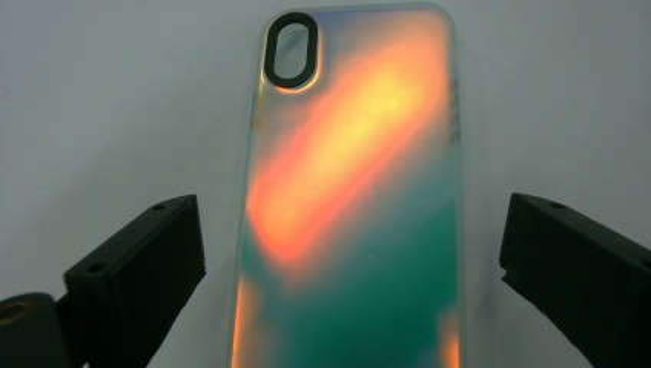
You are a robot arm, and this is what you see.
Query: What's the camera's distance to the iridescent phone case @ (353, 190)? (in centimeters) Return JSON.
Result: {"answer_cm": 10.4}
Query: From the camera, how far is pixel (636, 160)? (in centimeters) Return JSON.
Result: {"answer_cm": 11.8}
Query: Pixel (14, 218) and pixel (353, 200): which one is nearer to the camera? Return JSON.
Result: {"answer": "pixel (353, 200)"}
Query: Pixel (630, 69): more than 7 cm from the lens or not? Return JSON.
Result: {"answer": true}
Query: camera to pixel (298, 117) distance pls
(in centimeters) Return JSON.
Result: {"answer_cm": 13.0}
Query: Work out how far pixel (636, 160) is from the iridescent phone case @ (353, 190). (in centimeters) Return JSON.
Result: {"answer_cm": 10.3}
Query: Estimate the distance that separates pixel (301, 177) and pixel (475, 252). (in centimeters) Return JSON.
Result: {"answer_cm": 6.6}
Query: Estimate depth: pixel (301, 177). (in centimeters) Return JSON.
Result: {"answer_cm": 10.9}
